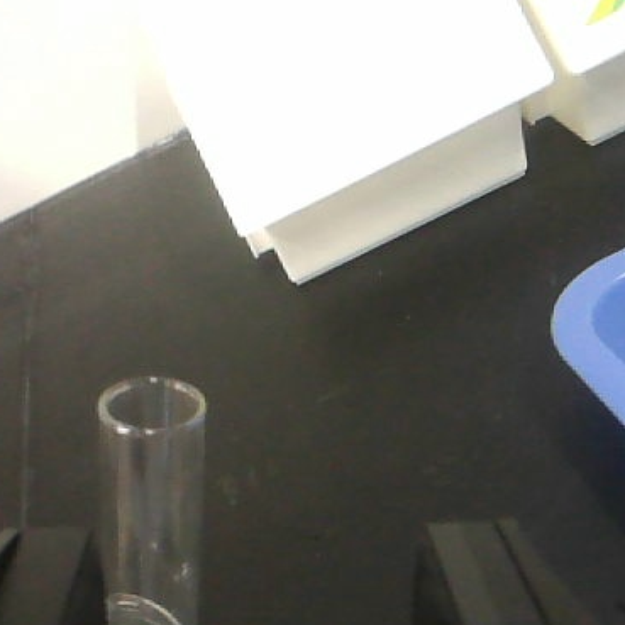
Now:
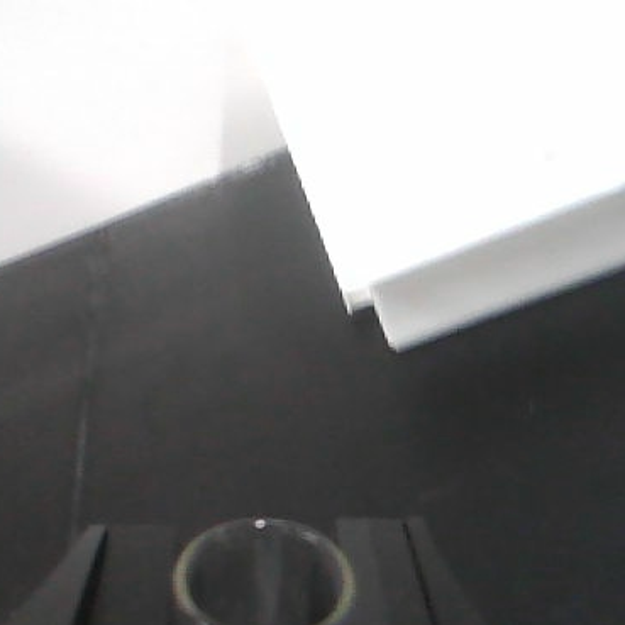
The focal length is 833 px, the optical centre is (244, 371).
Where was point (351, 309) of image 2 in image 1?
[256, 253]
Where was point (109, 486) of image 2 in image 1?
[54, 429]
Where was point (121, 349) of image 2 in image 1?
[57, 314]
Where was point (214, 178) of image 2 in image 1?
[132, 157]
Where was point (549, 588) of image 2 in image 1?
[420, 454]
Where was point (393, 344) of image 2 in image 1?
[293, 279]
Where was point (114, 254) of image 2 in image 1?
[45, 233]
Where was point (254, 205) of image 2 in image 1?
[171, 176]
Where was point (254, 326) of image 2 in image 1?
[175, 280]
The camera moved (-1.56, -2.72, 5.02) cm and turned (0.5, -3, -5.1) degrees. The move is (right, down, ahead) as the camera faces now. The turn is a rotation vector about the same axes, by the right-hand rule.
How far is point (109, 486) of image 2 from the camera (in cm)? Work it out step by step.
Match in image 1: (54, 429)
Lens distortion: small
Without the rotation = (54, 429) rotated by (-0.5, 3, 5.1) degrees = (95, 421)
Disparity in y = 421 - 486 = -65 px
Pixels from centre = 421 - 371 = 50 px
Depth = (focal length * move down - pixels from centre * move ahead) / disparity = (833 * (-2.72) - 50 * 5.02) / (-65) = (-2265.76 - 251) / (-65) = -2516.76 / (-65) = 38.7 cm
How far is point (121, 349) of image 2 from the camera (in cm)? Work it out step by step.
Match in image 1: (57, 314)
Lens distortion: small
Without the rotation = (57, 314) rotated by (-0.5, 3, 5.1) degrees = (108, 308)
Disparity in y = 308 - 349 = -41 px
Pixels from centre = 308 - 371 = -63 px
Depth = (focal length * move down - pixels from centre * move ahead) / disparity = (833 * (-2.72) - (-63) * 5.02) / (-41) = (-2265.76 - (-316.26)) / (-41) = -1949.5 / (-41) = 47.5 cm
